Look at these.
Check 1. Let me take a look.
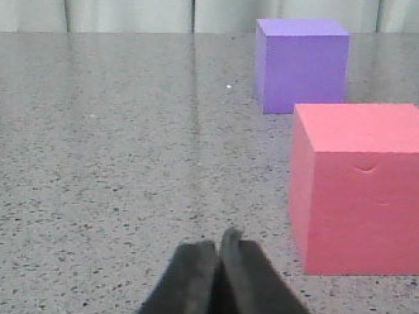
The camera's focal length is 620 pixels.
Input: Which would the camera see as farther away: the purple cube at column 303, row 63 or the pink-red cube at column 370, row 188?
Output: purple cube
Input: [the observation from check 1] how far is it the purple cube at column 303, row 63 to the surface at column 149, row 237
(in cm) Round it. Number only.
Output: 20
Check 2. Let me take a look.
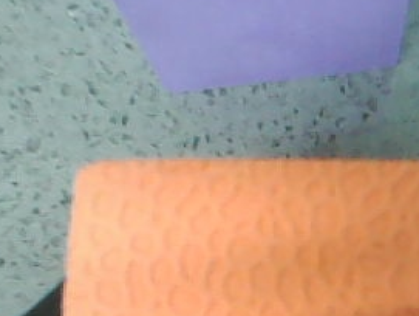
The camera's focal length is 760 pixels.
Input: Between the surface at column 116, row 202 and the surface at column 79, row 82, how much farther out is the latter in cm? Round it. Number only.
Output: 10
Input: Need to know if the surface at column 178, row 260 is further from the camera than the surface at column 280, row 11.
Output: no
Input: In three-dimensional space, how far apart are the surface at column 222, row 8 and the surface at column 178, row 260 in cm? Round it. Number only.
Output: 7
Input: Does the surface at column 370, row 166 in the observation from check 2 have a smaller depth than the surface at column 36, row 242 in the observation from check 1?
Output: yes
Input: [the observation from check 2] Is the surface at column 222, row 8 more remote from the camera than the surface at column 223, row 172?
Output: yes
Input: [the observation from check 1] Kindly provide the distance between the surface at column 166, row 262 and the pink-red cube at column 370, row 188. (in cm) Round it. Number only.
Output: 10
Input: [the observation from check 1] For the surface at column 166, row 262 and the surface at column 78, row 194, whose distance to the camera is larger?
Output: surface at column 78, row 194
